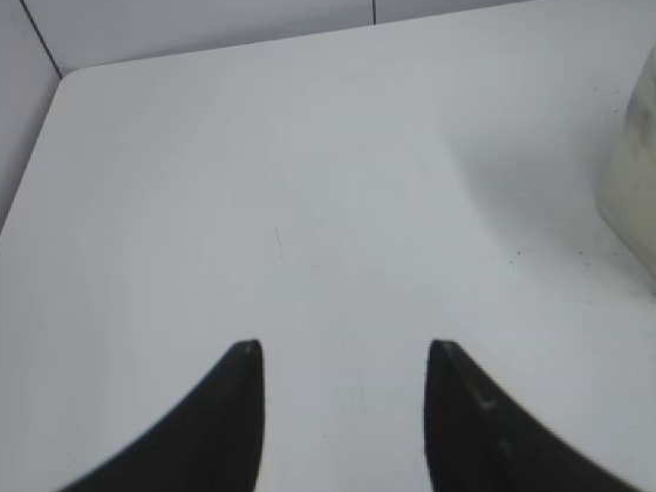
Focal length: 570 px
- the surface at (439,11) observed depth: 68 cm
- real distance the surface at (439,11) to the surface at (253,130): 30 cm
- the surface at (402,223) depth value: 45 cm
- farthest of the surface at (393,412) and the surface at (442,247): the surface at (442,247)
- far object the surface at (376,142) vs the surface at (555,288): the surface at (376,142)
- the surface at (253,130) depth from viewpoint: 54 cm
